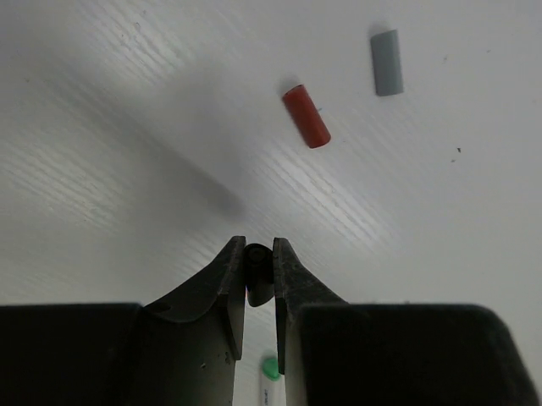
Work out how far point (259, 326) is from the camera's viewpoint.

The depth is 19.7 centimeters.

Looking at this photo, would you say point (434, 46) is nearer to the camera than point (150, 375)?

no

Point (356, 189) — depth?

Roughly 18.6 centimeters from the viewpoint.

